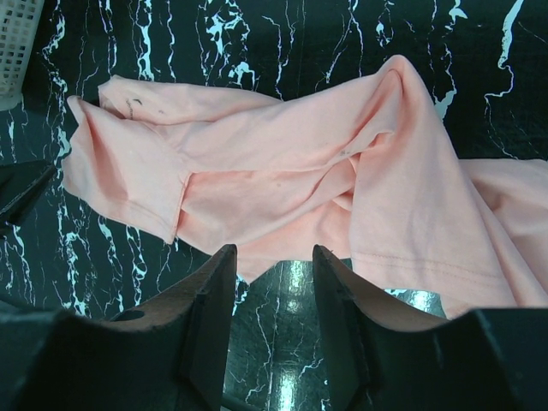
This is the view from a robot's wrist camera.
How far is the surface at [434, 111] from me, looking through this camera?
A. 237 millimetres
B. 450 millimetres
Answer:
A.
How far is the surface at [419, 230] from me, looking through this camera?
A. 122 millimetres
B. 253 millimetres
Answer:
B.
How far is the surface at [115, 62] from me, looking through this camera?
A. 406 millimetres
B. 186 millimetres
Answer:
A.
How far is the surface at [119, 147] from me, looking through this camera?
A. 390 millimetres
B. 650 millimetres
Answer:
A.
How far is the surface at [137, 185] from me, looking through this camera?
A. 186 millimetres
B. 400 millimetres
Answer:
B.
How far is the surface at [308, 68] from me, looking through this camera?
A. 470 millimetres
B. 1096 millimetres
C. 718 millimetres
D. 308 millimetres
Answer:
D.
